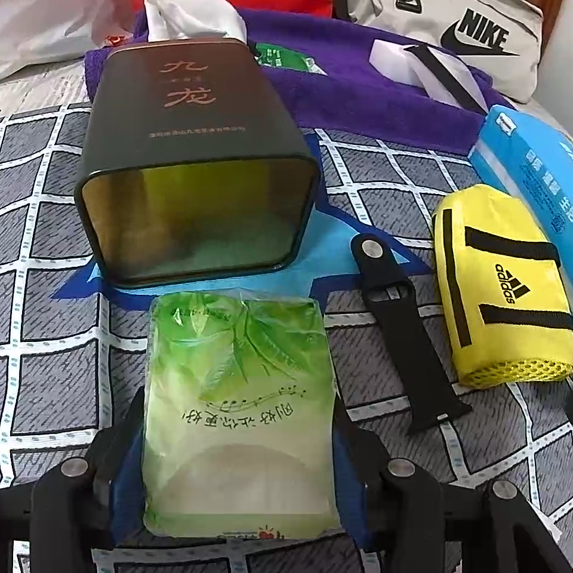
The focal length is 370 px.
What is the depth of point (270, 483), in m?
0.087
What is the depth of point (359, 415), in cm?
12.3
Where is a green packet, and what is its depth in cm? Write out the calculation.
Pixel: (241, 378)
Endpoints: (145, 415), (332, 415)
Apparent size = 332 - 145 = 187 px
Real size ≈ 5.2 cm
Depth = focal length * real size / apparent size = 370 * 5.2 / 187 = 10.3 cm
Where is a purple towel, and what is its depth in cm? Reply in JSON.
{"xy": [354, 98], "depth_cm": 19.6}
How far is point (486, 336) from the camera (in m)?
0.123
